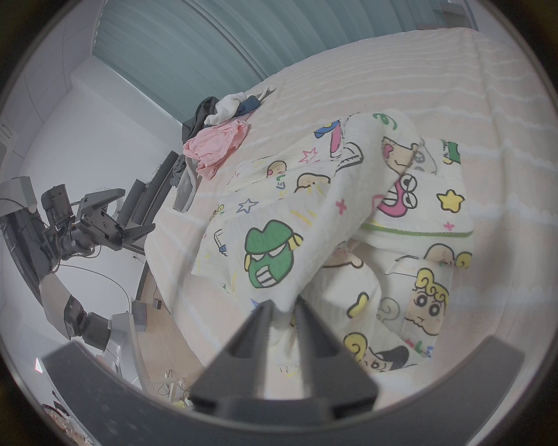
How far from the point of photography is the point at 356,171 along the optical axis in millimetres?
84

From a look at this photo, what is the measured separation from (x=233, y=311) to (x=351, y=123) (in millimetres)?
236

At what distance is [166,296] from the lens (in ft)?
1.03

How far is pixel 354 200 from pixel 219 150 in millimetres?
441

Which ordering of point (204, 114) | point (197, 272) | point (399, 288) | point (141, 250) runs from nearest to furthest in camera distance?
1. point (399, 288)
2. point (197, 272)
3. point (204, 114)
4. point (141, 250)

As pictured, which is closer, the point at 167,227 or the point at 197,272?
the point at 197,272

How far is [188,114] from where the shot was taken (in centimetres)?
164.6

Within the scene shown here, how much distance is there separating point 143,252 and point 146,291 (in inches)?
24.09

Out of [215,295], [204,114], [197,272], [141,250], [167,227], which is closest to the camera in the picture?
[197,272]

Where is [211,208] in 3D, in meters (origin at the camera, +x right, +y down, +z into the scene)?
(-0.159, -0.035, 0.335)

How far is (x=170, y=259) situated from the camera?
0.37 m

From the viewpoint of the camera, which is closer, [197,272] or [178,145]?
[197,272]

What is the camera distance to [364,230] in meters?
0.10

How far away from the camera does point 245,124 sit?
0.44m

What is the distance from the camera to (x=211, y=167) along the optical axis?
1.367ft

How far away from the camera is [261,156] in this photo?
29.9 cm

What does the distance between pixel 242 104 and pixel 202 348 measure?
705mm

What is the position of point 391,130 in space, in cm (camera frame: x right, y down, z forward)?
(9.2, -7.5, 9.3)

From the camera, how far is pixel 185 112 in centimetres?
160.0

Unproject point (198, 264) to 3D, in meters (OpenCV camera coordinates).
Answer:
(-0.105, 0.054, 0.181)

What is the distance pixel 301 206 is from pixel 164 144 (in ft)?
8.77

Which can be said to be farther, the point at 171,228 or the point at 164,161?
the point at 164,161

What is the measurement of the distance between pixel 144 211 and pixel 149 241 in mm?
1600
